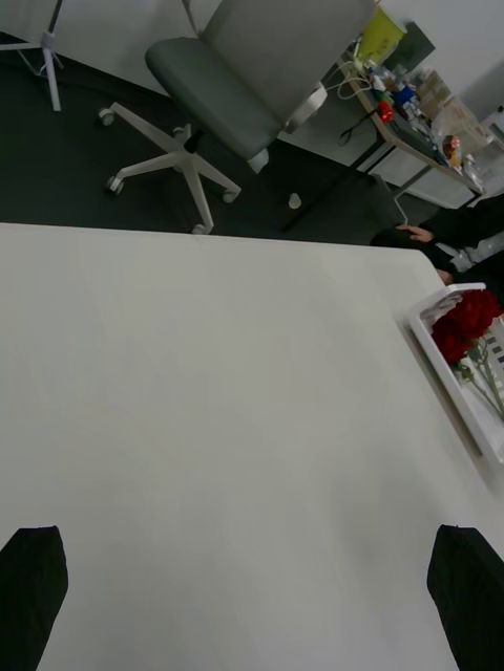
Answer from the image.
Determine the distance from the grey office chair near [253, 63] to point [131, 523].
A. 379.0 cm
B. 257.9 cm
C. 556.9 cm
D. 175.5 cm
D
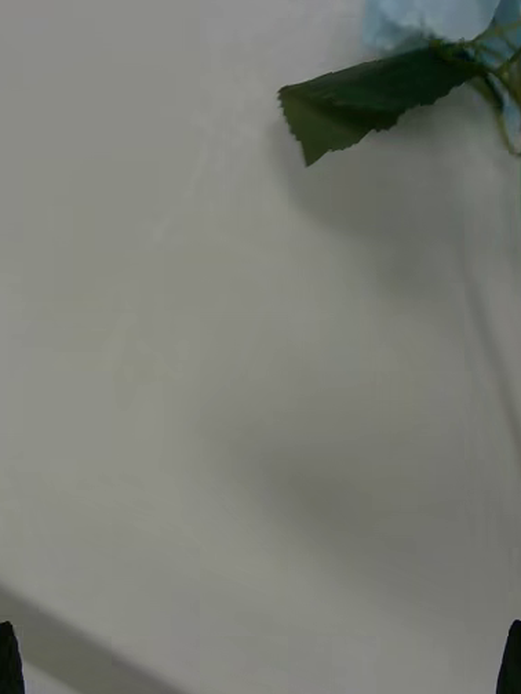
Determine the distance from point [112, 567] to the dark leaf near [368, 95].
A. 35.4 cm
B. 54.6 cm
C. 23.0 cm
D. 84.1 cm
C
